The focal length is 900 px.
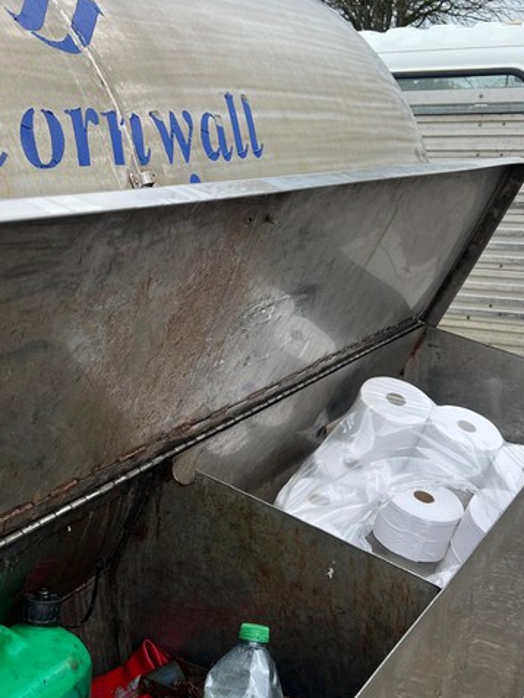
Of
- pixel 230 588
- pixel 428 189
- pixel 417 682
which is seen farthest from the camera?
pixel 428 189

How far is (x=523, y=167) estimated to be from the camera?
2766 mm

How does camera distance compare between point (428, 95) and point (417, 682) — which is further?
point (428, 95)

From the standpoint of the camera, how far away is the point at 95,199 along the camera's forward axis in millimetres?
1190

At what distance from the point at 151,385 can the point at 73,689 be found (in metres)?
0.54

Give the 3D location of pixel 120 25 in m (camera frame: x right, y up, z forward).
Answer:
(-0.26, 0.59, 1.64)

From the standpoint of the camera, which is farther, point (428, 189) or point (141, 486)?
point (428, 189)

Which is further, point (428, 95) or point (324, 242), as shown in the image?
point (428, 95)

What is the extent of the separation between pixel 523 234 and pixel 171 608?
2614 millimetres

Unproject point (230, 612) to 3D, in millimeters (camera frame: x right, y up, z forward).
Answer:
(-67, -557, 1882)

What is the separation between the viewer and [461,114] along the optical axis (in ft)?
13.1

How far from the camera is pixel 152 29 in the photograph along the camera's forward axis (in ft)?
5.60

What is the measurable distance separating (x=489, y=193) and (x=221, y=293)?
1.46 m

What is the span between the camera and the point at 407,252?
99.9 inches

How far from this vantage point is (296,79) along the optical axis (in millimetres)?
2134

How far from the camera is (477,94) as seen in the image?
157 inches

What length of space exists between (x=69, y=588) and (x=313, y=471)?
71cm

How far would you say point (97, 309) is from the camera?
134 cm

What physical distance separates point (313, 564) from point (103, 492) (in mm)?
450

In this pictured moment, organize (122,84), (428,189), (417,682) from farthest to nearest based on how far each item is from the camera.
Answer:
(428,189) → (122,84) → (417,682)

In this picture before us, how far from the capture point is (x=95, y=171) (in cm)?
144

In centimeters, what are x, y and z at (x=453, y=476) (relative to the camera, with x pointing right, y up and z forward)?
(50, -33, 233)

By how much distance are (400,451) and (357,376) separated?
14.6 inches
